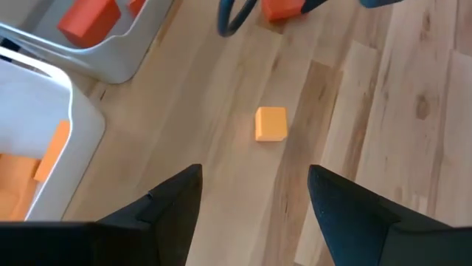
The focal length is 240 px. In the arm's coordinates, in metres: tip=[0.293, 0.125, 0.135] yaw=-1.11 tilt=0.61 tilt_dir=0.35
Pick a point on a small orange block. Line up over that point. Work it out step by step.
Small orange block: pixel (271, 115)
Going straight down, the gripper lands at: (237, 189)
Offset right in the image ≈ 0.032 m
Offset up in the image ≈ 0.071 m
Image right, in the arm's axes = (cos(yaw), sin(yaw)) = (cos(-1.11), sin(-1.11)) = (0.445, -0.896)
Image up, in the arm's axes = (-sin(yaw), cos(yaw)) = (0.896, 0.445)
Move = offset right × image right + offset up × image up = 0.032 × (0.445, -0.896) + 0.071 × (0.896, 0.445) = (0.078, 0.003) m
Target = tip + move = (0.293, 0.125) + (0.078, 0.003) = (0.371, 0.128) m
Length of the move = √(0.078² + 0.003²) = 0.078 m
Lined up to begin with (within 0.02 m)? 0.078 ≥ 0.02, so no
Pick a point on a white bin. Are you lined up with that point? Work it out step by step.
White bin: pixel (41, 99)
Going straight down, the gripper lands at: (237, 189)
Offset right in the image ≈ -0.207 m
Offset up in the image ≈ 0.091 m
Image right, in the arm's axes = (cos(yaw), sin(yaw)) = (cos(-1.11), sin(-1.11)) = (0.445, -0.896)
Image up, in the arm's axes = (-sin(yaw), cos(yaw)) = (0.896, 0.445)
Move = offset right × image right + offset up × image up = -0.207 × (0.445, -0.896) + 0.091 × (0.896, 0.445) = (-0.011, 0.226) m
Target = tip + move = (0.293, 0.125) + (-0.011, 0.226) = (0.282, 0.351) m
Length of the move = √((-0.011)² + 0.226²) = 0.226 m
Lined up (within 0.02 m)? 0.226 ≥ 0.02, so no
